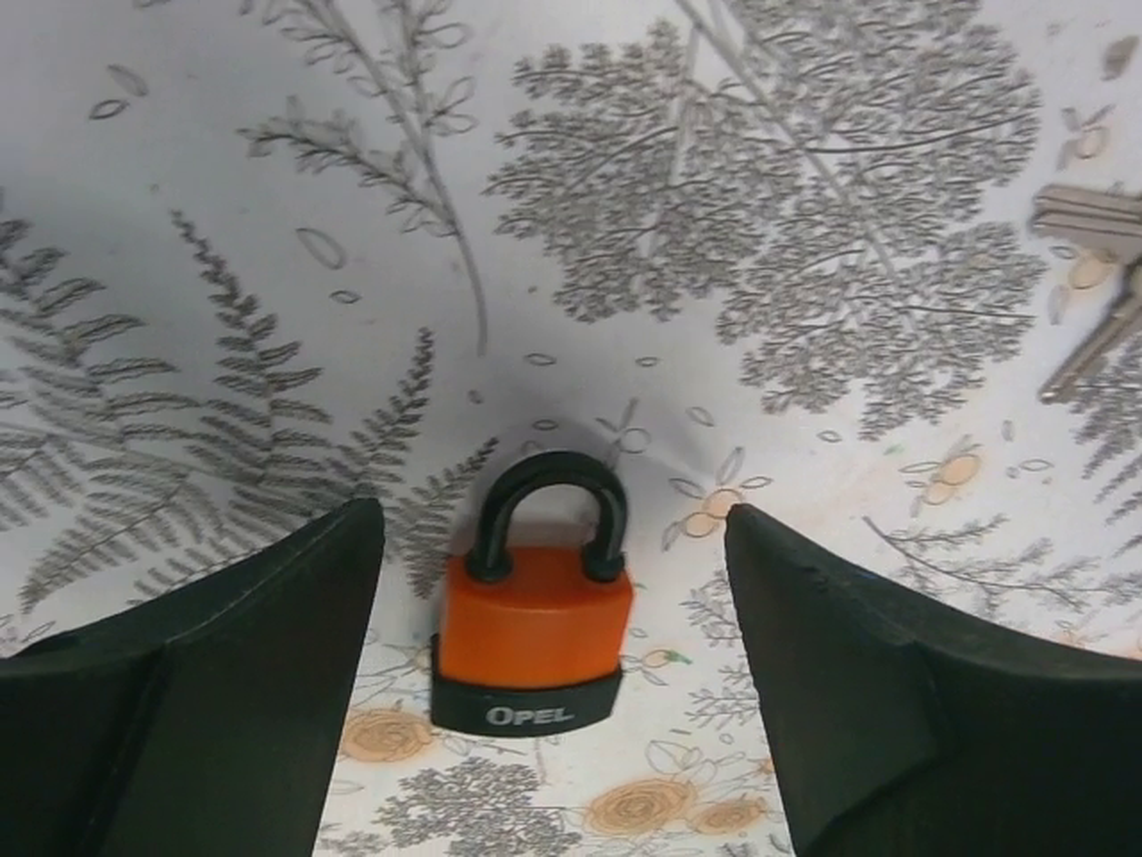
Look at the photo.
Depth to the key at 1125,320, please. [inches] Tell me briefly.
Answer:
About 5.9 in from the camera.
Depth estimate for the orange padlock, please. [inches] Tell me briefly.
Answer:
5.9 in, roughly.
Could a parallel gripper set to 0.81 in close around the orange padlock?
Answer:
no
